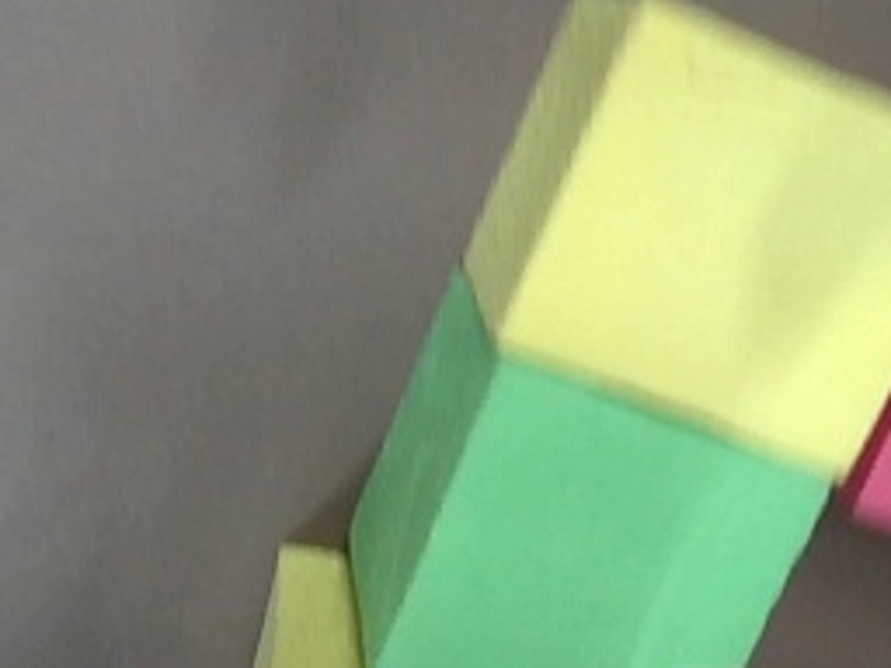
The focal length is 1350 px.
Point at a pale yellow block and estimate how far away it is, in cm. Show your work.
Pixel: (722, 231)
Endpoints: (648, 402), (797, 57)
Size in pixels = √((797 - 648)² + (402 - 57)²) = 376 px
Real size ≈ 5.8 cm
Depth = focal length × real size / size in pixels = 1350 × 5.8 / 376 = 20.8 cm
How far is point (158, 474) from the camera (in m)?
0.278
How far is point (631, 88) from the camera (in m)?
0.203
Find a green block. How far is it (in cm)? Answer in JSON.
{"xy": [576, 547], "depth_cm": 21.7}
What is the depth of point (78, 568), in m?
0.282
